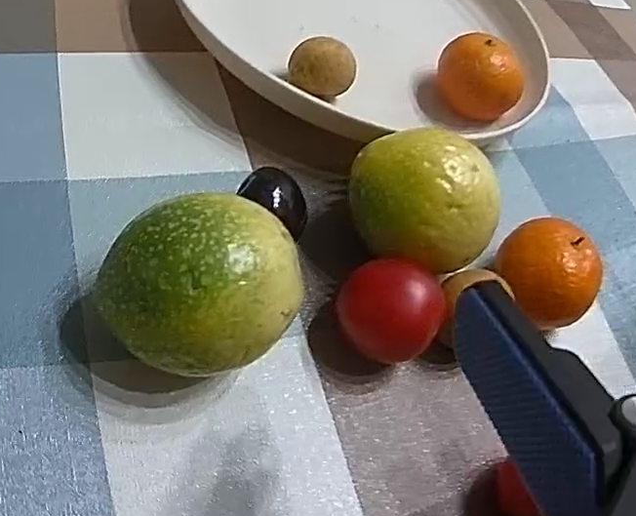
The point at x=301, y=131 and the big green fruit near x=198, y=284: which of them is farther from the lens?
point at x=301, y=131
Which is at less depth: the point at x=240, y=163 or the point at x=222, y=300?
point at x=222, y=300
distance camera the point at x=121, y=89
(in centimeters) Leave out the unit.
21.5
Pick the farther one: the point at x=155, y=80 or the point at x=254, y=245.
point at x=155, y=80
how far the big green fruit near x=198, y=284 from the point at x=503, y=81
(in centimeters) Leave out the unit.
17.3
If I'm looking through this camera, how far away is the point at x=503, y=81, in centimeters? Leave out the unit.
24.4
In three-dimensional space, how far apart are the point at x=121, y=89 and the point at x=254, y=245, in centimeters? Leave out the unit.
11.2
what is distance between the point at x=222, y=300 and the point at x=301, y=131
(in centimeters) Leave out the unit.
11.6
